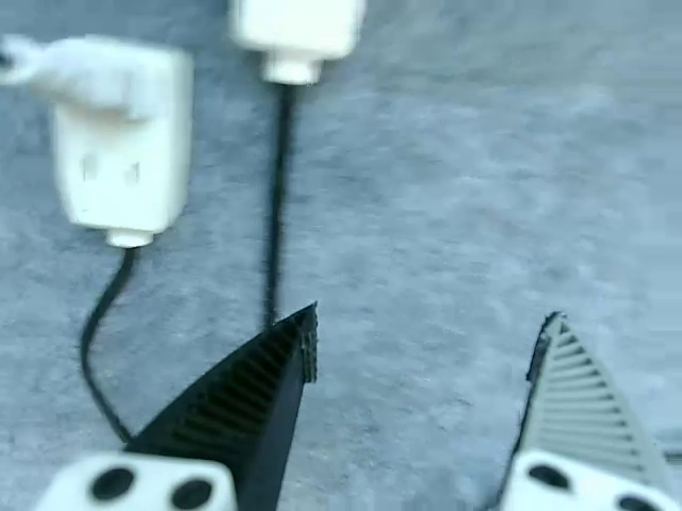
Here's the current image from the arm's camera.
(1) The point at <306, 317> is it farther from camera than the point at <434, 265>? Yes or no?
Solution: No.
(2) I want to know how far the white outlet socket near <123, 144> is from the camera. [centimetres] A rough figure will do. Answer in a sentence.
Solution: I'd say 12 centimetres.
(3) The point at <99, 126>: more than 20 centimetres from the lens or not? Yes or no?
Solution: No.
